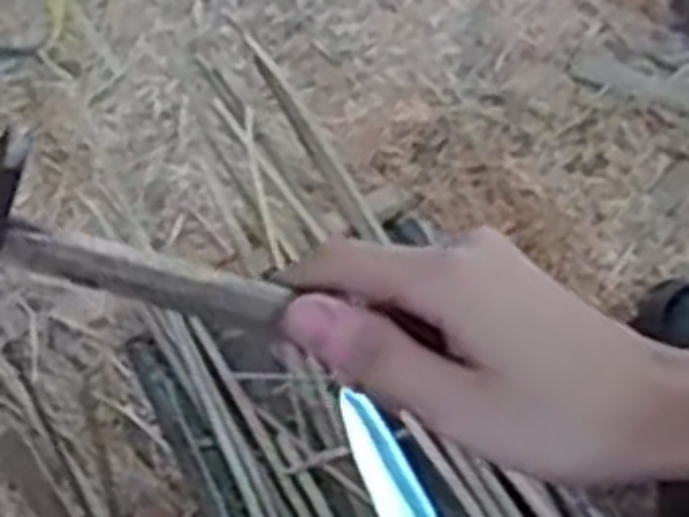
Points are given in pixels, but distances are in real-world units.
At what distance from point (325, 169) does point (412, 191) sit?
12.53 inches

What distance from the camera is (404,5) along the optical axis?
1085 mm

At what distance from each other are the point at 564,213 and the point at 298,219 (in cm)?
36.4

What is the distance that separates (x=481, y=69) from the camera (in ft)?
3.46

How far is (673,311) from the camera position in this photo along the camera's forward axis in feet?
3.00

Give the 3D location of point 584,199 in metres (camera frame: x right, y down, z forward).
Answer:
(0.182, -0.044, 0.999)

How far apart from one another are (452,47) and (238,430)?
20.42 inches

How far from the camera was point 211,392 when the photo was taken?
25.40 inches

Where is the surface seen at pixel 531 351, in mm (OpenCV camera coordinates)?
(58, 30, 403)

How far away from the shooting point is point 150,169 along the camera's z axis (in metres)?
1.01

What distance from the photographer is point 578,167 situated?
1.01 meters

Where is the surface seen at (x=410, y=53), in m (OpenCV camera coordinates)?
(0.052, -0.166, 1.063)

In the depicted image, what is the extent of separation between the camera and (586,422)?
399 mm

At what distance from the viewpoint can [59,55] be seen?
41.68 inches

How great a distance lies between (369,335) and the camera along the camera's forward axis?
0.41 m

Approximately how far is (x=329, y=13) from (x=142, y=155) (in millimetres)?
202
